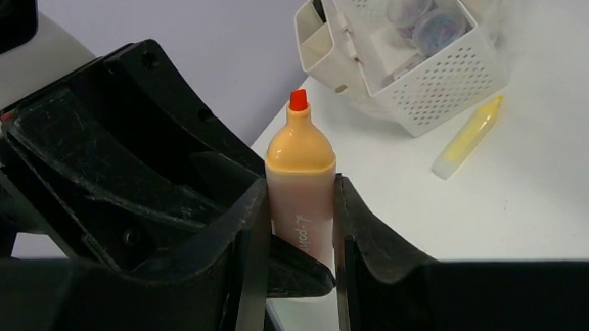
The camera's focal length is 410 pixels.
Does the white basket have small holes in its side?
Yes, the side of the white basket is covered in small holes.
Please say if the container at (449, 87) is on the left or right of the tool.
Right.
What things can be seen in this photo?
A black gripper, a bottle-shaped object with a red tip, a white basket with items in it, and a yellow tube-shaped object on a white surface.
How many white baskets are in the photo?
There is one white basket.
